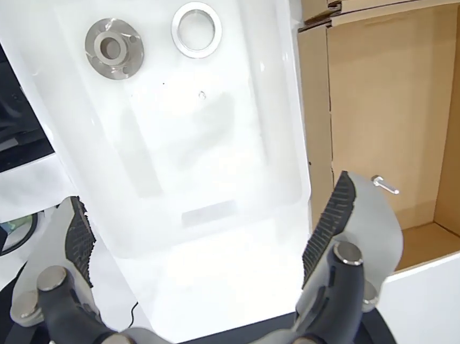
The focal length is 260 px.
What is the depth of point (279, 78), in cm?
28.6
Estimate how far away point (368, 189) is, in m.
0.097
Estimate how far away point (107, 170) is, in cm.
31.0
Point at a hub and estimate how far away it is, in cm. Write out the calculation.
Location: (115, 49)
Edges: (87, 58), (140, 38)
Size in pixels = sqrt((140 - 87)**2 + (58 - 38)**2) = 57 px
Real size ~ 5.6 cm
Distance = focal length * real size / size in pixels = 260 * 5.6 / 57 = 25.5 cm
